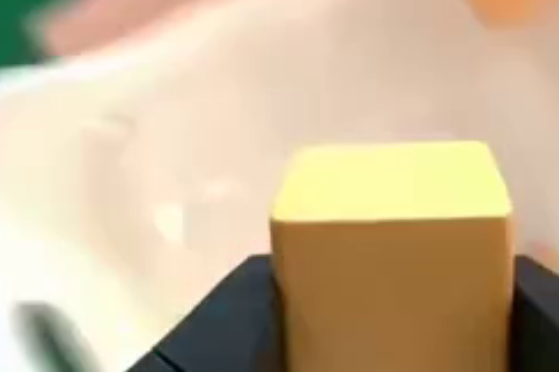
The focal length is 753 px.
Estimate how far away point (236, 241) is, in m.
0.227
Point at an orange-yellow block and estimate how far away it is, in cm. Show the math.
Position in the image: (393, 280)
Opposite edges: (278, 283), (513, 283)
Apparent span = 513 - 278 = 235 px
Real span ≈ 2.8 cm
Distance from the camera = focal length * real span / apparent span = 753 * 2.8 / 235 = 9.0 cm
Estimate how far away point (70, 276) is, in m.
0.190
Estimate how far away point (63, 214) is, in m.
0.201
